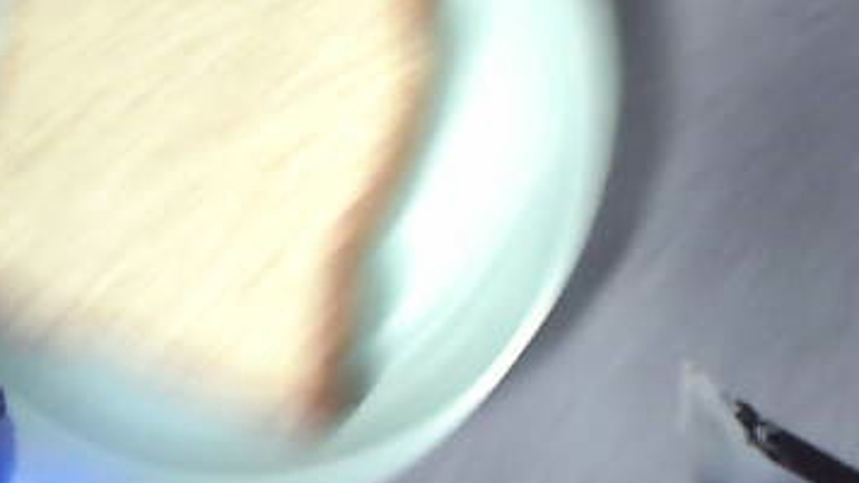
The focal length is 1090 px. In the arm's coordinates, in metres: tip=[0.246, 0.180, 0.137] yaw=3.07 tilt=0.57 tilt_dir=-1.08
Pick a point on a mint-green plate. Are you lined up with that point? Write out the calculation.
Mint-green plate: at (474, 252)
Spot straight below the gripper: (529, 370)
Gap right in the picture ≈ -0.012 m
Gap up in the picture ≈ 0.027 m
Picture right, in the arm's axes = (cos(yaw), sin(yaw)) = (cos(3.07), sin(3.07)) = (-0.997, 0.072)
Picture up, in the arm's axes = (-sin(yaw), cos(yaw)) = (-0.072, -0.997)
Move = gap right × picture right + gap up × picture up = -0.012 × (-0.997, 0.072) + 0.027 × (-0.072, -0.997) = (0.010, -0.028) m
Target = tip + move = (0.246, 0.180) + (0.010, -0.028) = (0.256, 0.152) m
Distance to move = √(0.010² + (-0.028)²) = 0.030 m
Lined up (within 0.02 m)? 0.030 ≥ 0.02, so no
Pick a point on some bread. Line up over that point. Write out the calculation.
Bread: at (170, 191)
Spot straight below the gripper: (529, 370)
Gap right in the picture ≈ -0.085 m
Gap up in the picture ≈ 0.042 m
Picture right, in the arm's axes = (cos(yaw), sin(yaw)) = (cos(3.07), sin(3.07)) = (-0.997, 0.072)
Picture up, in the arm's axes = (-sin(yaw), cos(yaw)) = (-0.072, -0.997)
Move = gap right × picture right + gap up × picture up = -0.085 × (-0.997, 0.072) + 0.042 × (-0.072, -0.997) = (0.082, -0.048) m
Target = tip + move = (0.246, 0.180) + (0.082, -0.048) = (0.328, 0.132) m
Distance to move = √(0.082² + (-0.048)²) = 0.095 m
Lined up before the move (within 0.02 m)? 0.095 ≥ 0.02, so no
